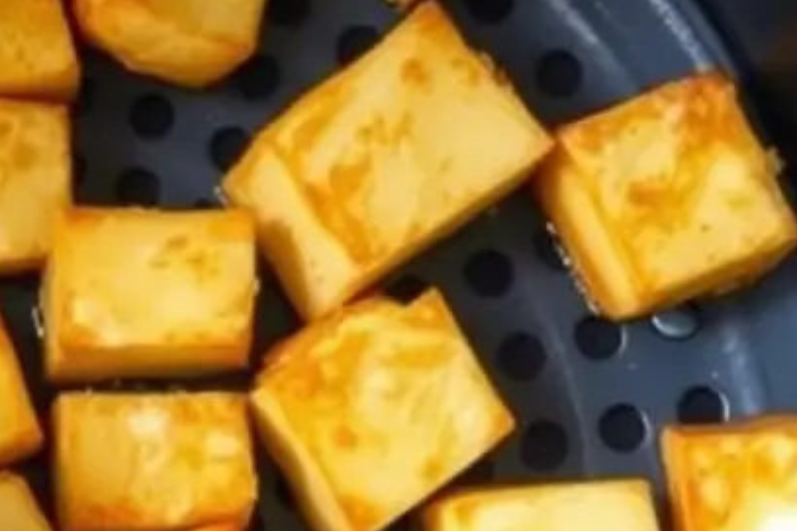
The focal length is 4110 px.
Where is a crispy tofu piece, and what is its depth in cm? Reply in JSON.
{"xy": [384, 159], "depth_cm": 40.5}
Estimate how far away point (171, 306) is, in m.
0.401
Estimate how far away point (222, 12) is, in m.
0.409
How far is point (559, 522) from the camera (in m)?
0.403
